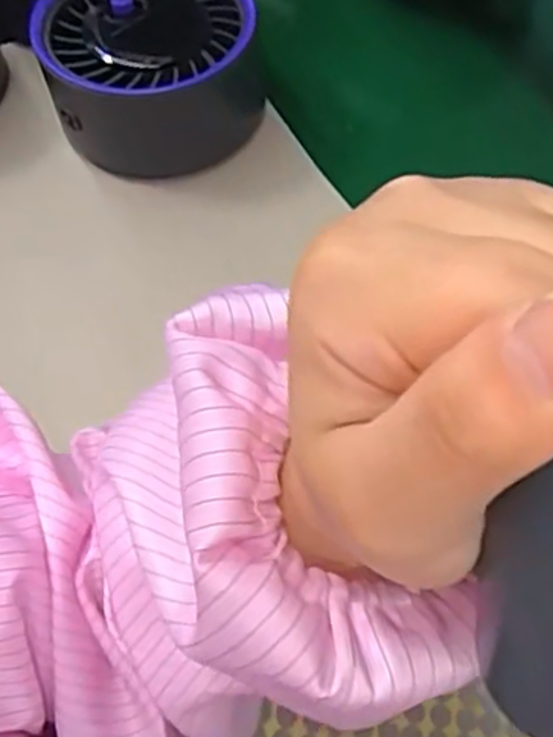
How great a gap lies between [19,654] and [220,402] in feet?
0.444

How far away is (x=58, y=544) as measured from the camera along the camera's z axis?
11.56 inches

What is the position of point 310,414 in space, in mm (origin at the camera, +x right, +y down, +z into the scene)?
(6, 8, 144)

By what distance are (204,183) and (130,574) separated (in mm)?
373

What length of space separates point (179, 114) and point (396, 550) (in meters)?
0.446

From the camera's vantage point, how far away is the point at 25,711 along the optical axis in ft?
0.926

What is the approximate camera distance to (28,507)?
0.301 meters

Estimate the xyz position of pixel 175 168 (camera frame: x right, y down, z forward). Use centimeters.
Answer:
(-6.5, -13.3, 57.5)

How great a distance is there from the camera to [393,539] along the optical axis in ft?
0.435

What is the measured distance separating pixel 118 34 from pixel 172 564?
1.416ft

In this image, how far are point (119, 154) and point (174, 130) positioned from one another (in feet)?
0.160

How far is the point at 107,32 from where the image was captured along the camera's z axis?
0.563m

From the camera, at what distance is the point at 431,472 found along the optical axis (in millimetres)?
117

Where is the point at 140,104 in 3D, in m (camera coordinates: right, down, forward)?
(-0.081, -0.161, 0.528)

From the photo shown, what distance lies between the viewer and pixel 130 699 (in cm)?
30.4

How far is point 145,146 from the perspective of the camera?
22.03 inches

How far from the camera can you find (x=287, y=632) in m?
0.183

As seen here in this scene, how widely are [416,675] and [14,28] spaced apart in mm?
601
